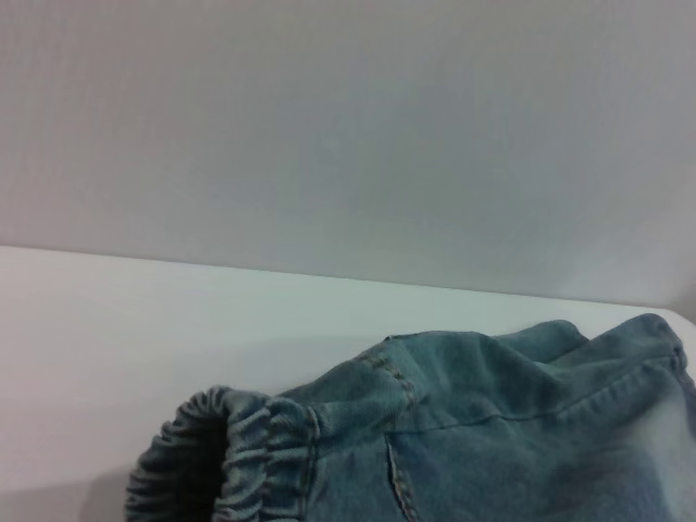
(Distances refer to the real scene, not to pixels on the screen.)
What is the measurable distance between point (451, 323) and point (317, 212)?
5.69 inches

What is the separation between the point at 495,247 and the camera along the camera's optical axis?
0.519 meters

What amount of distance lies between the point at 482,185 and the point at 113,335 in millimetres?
269

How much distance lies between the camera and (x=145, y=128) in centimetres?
31.4

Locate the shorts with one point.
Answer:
[511,424]

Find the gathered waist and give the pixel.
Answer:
[234, 457]

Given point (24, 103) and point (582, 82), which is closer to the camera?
point (24, 103)

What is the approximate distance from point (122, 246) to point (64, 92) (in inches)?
3.63

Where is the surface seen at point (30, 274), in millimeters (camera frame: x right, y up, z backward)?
(-146, -5, -315)

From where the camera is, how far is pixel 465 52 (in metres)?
0.376

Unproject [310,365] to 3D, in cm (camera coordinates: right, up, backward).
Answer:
(-1.6, -5.5, -35.6)

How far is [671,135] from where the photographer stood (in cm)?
53.7

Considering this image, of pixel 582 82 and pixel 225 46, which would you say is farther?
pixel 582 82

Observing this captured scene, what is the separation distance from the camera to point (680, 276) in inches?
28.85

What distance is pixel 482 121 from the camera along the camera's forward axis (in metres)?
0.419

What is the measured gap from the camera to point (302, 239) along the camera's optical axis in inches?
16.20

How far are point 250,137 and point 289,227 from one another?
0.238 ft

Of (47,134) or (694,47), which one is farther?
(694,47)

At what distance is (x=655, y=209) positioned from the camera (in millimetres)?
606
